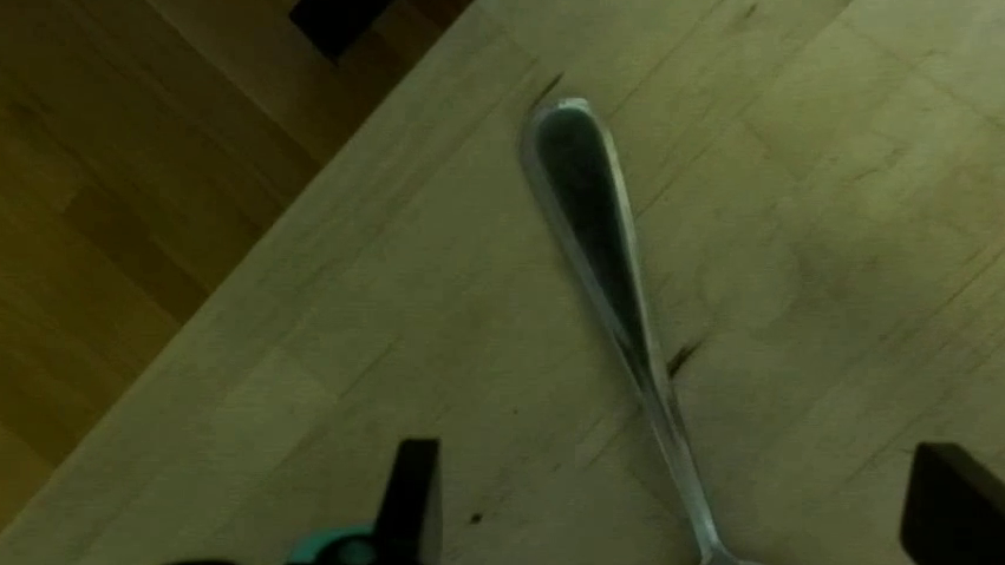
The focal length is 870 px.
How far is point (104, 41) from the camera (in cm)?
109.6
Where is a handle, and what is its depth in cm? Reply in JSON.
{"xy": [570, 159], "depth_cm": 22.2}
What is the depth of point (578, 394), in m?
0.24
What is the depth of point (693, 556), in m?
0.25
